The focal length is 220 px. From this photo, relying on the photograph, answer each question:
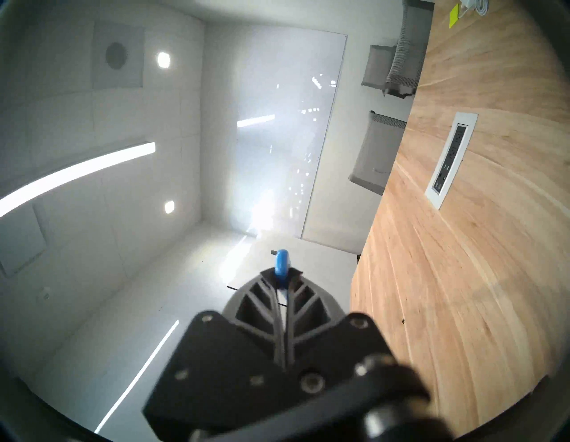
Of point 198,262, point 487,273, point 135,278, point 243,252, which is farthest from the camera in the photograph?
point 243,252

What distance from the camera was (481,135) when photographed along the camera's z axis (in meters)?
0.383

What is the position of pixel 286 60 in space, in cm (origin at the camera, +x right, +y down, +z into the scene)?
(4.7, -188.9, 247.3)

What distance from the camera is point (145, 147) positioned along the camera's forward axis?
2069 mm

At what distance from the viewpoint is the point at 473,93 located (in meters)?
0.422

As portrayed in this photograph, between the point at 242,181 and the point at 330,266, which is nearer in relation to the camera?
the point at 330,266

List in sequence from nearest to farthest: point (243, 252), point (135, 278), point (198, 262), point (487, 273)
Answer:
point (487, 273) < point (135, 278) < point (198, 262) < point (243, 252)

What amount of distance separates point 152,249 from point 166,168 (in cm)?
111.1

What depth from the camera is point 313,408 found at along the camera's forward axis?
0.138 feet

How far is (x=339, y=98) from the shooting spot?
2.498 metres

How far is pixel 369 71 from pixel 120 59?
2496 mm

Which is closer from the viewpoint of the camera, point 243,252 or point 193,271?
point 193,271

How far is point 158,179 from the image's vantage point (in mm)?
2585

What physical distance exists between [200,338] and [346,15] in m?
2.502

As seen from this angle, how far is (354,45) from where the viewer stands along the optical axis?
86.91 inches

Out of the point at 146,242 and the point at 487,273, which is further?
the point at 146,242

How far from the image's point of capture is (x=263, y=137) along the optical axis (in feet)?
9.642

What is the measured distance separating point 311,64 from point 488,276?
112.29 inches

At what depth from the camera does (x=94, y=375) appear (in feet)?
4.831

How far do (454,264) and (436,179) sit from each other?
274 millimetres

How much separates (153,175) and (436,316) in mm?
2894

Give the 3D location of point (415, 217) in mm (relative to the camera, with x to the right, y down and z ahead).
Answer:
(417, 6, 647)

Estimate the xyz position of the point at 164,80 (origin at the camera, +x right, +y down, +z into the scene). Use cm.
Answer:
(-132.7, -151.7, 220.0)
